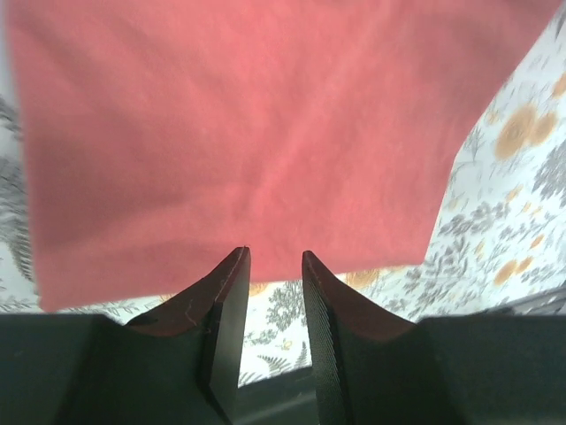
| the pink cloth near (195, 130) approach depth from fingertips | 0.047 meters. |
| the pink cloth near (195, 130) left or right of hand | Left. |
